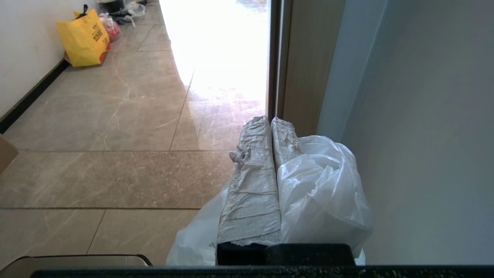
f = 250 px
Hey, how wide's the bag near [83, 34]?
around 0.26 meters
